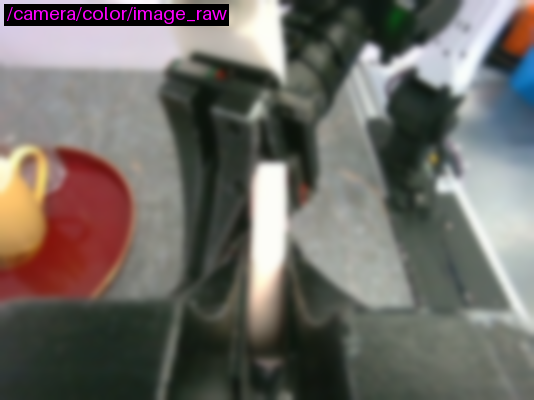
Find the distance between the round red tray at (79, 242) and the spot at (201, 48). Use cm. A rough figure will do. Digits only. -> 35
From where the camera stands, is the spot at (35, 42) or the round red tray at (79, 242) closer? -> round red tray at (79, 242)
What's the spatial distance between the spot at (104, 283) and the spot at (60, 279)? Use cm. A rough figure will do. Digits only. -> 7
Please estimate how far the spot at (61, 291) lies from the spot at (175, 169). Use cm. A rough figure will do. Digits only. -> 22
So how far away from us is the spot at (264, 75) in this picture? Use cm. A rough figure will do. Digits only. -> 14
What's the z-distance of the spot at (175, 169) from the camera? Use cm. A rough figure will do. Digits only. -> 49
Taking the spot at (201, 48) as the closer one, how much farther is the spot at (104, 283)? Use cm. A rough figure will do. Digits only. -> 20
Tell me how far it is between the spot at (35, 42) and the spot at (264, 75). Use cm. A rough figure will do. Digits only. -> 72
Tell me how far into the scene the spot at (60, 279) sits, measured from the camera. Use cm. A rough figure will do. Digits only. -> 37
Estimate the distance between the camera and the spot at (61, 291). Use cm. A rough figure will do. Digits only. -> 37
